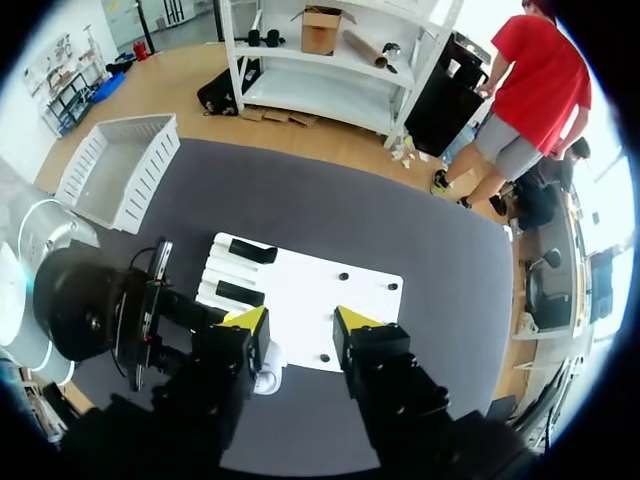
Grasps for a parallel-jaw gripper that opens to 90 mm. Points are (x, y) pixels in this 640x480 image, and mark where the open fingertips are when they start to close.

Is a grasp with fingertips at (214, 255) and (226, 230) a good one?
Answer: No

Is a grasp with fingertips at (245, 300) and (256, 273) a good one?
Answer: No

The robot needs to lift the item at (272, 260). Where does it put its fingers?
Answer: [[250, 269], [258, 240]]

